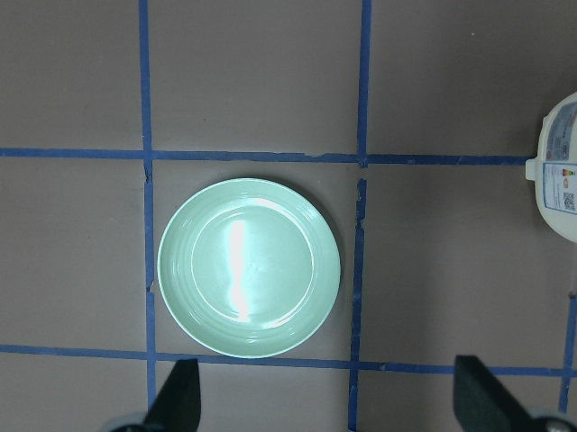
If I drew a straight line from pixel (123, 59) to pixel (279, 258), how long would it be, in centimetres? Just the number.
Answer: 28.3
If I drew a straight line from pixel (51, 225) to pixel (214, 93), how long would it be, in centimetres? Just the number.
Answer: 24.8
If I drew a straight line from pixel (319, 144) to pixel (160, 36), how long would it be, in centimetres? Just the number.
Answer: 21.2
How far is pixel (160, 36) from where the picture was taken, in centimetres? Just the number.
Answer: 46.0
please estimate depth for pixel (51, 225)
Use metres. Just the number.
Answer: 0.493
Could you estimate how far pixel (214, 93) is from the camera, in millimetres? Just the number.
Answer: 465
